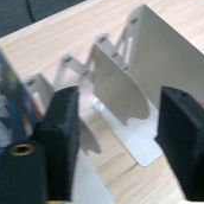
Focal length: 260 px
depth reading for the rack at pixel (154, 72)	37 cm
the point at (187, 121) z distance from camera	8 cm
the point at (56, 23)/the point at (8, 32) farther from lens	the point at (8, 32)
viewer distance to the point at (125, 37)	34 cm
